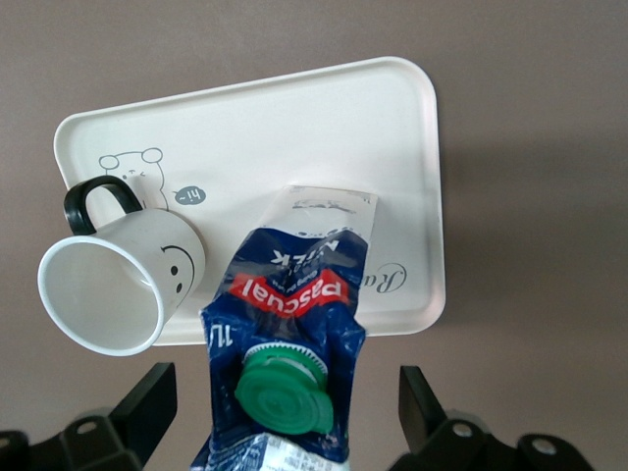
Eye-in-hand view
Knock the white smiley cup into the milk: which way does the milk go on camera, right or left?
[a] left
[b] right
b
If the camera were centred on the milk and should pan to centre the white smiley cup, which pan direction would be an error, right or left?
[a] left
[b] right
b
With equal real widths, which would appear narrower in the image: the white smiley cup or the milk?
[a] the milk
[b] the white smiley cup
b
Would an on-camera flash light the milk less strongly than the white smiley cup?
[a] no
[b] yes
a
